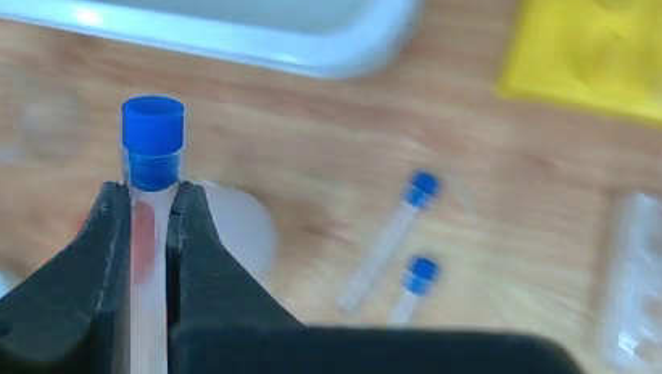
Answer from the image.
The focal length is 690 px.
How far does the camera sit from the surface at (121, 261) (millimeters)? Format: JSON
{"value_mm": 97}

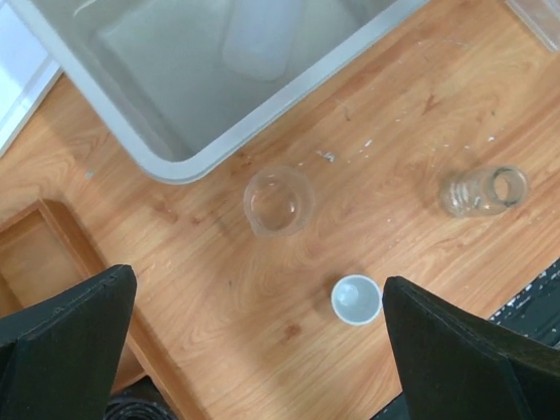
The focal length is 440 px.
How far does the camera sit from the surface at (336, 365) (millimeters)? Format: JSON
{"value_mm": 420}

